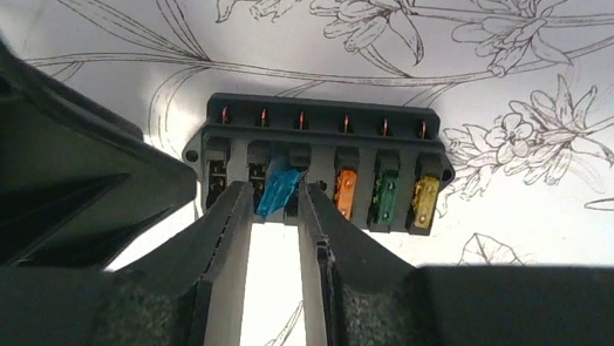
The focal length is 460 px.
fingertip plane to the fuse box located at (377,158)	21 mm
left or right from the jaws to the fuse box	right
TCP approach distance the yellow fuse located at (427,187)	11 mm
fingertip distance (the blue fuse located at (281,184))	19 mm
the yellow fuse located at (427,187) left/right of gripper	right
